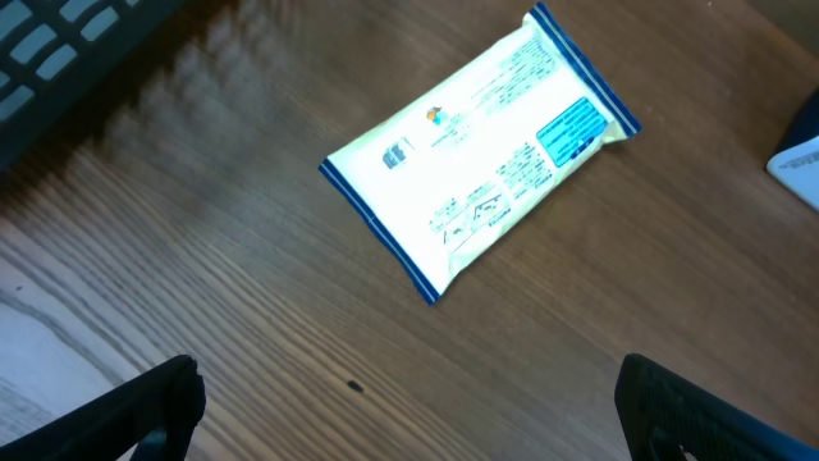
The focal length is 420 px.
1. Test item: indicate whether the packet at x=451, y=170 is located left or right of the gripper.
Going by the photo, right.
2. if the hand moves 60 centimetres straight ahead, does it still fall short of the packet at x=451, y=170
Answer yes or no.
no
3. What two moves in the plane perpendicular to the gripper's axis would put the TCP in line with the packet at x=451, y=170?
You'd move 3.3 centimetres right and 2.8 centimetres down.
